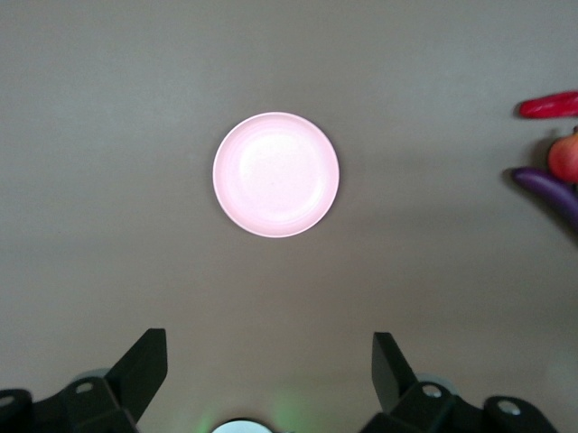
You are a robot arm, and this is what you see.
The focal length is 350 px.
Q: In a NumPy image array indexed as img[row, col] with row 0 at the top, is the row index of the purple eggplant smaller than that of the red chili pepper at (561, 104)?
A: no
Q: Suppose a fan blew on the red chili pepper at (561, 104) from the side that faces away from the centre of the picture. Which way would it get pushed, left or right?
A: left
